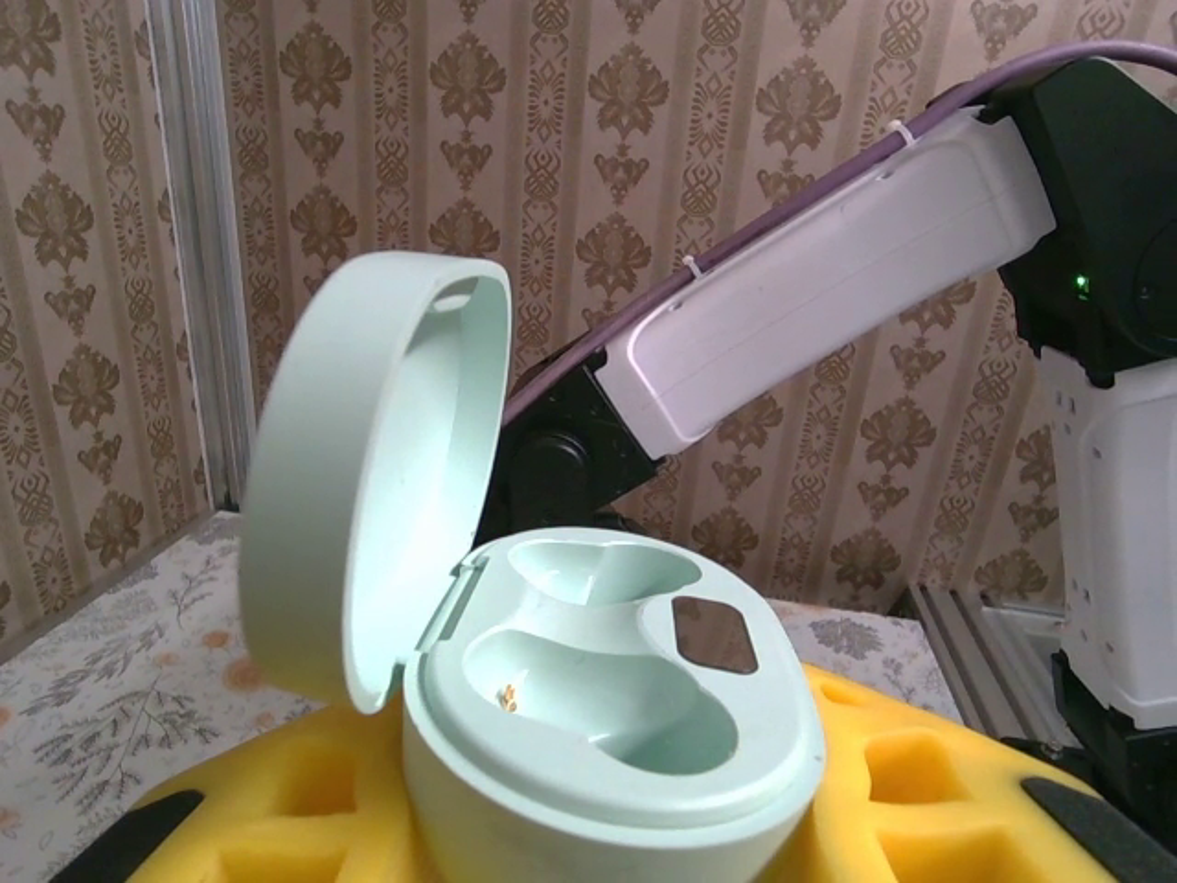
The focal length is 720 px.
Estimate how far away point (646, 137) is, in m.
0.61
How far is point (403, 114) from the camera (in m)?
0.64
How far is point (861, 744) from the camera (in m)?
0.07
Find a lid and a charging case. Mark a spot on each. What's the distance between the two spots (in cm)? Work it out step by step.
Lid: pixel (317, 602), depth ≈ 5.8 cm
Charging case: pixel (685, 731), depth ≈ 6.8 cm
Offset across the image ≈ 3.4 cm
Depth offset = 6.8 - 5.8 = 1.0 cm
Straight-line distance = √(offset across the image² + depth offset²) = √(3.4² + 1.0²) = 3.5 cm
